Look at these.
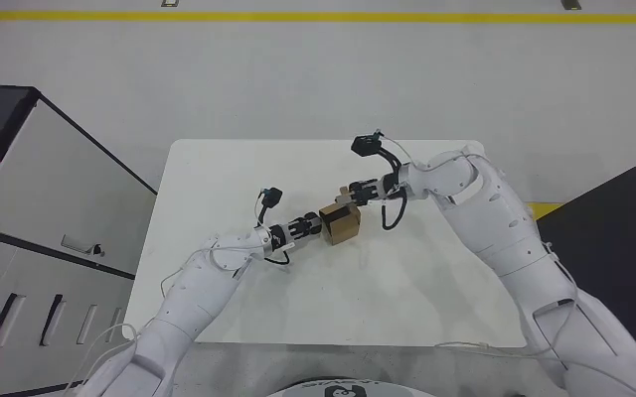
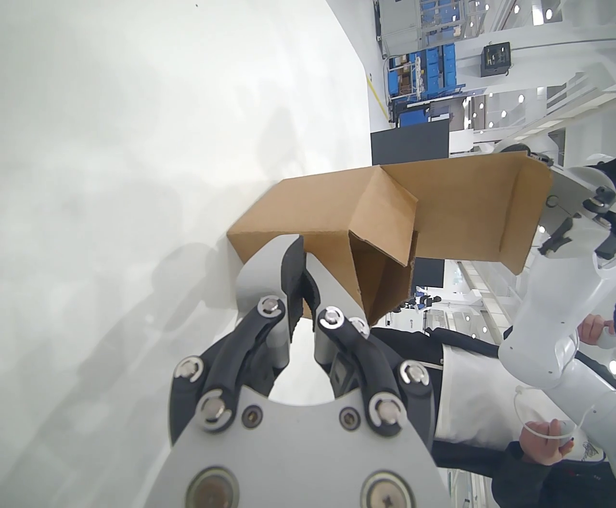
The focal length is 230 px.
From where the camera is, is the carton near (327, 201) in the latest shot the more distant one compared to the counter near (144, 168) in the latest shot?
Yes.
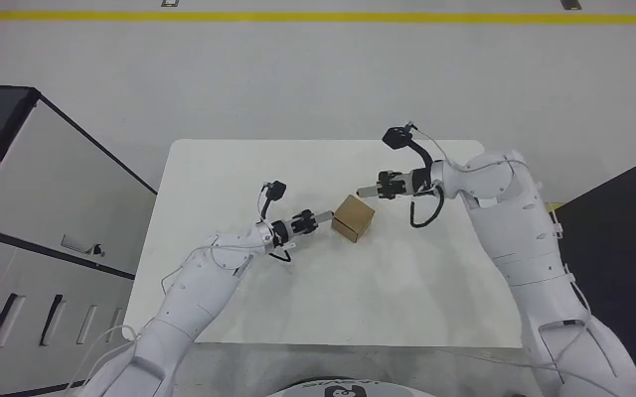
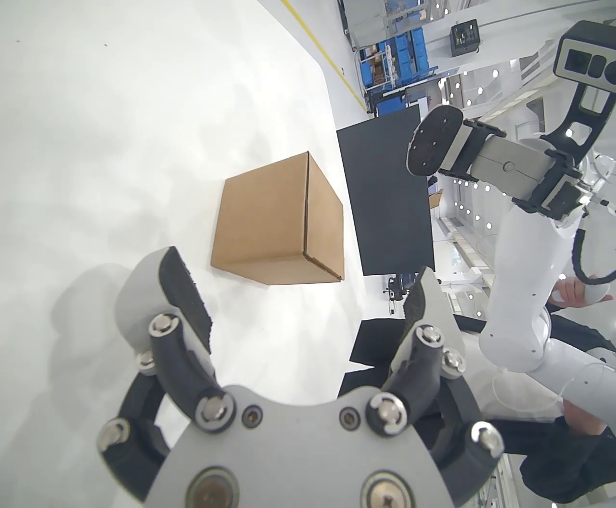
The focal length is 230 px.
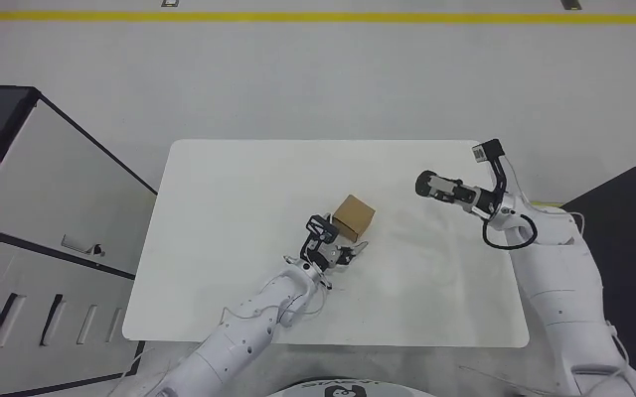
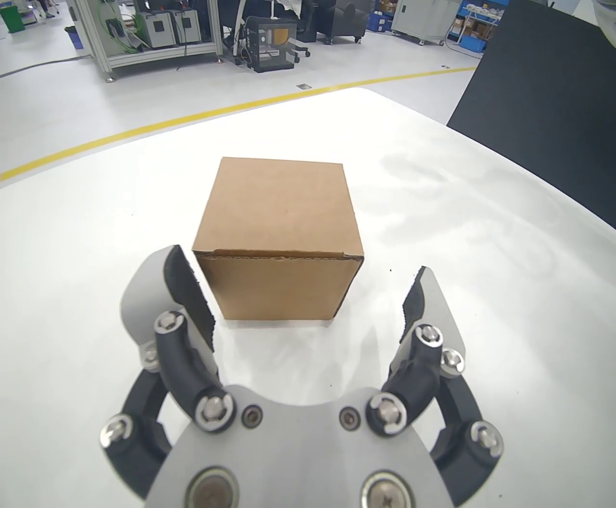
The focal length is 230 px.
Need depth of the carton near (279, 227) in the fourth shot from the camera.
That's 16.2 cm.
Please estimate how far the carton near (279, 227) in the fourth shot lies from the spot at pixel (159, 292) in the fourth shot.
I'd say 9.3 cm.
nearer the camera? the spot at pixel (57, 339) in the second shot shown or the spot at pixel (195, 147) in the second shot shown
It's the spot at pixel (57, 339) in the second shot shown.
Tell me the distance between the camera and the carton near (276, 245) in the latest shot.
Somewhere near 11.3 cm.
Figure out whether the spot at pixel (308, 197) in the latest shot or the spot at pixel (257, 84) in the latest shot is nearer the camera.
Going with the spot at pixel (308, 197) in the latest shot.
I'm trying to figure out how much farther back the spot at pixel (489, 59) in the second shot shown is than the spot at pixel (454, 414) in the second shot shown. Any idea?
Around 417.1 cm, I think.
